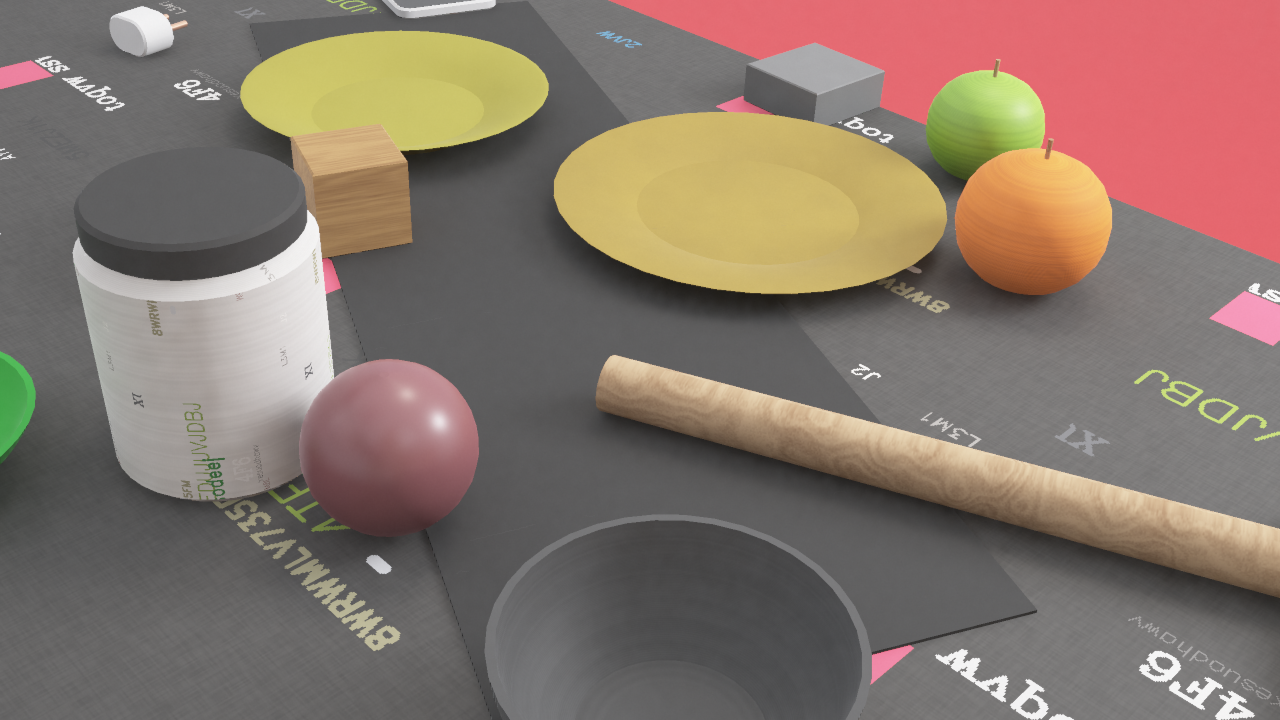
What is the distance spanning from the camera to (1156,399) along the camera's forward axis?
621 millimetres

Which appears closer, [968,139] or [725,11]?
[968,139]

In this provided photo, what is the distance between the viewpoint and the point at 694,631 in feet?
1.53

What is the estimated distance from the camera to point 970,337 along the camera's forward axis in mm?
658

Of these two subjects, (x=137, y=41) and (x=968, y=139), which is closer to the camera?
(x=968, y=139)

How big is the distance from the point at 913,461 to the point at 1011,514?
1.67 inches

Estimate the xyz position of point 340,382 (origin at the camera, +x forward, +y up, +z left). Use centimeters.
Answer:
(49.4, -0.8, 10.9)

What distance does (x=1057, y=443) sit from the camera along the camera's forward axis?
58.9 cm

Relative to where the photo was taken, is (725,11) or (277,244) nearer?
(277,244)

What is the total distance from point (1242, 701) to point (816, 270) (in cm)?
29.3

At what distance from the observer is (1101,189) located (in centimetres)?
66.4

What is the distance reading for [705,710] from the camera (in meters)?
0.45

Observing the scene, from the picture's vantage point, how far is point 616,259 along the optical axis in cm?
67.4

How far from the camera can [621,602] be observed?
1.530 feet

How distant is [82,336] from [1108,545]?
45.8cm

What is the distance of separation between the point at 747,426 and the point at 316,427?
0.17 meters

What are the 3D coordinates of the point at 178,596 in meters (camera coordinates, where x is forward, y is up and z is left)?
(0.490, -0.086, 0.167)
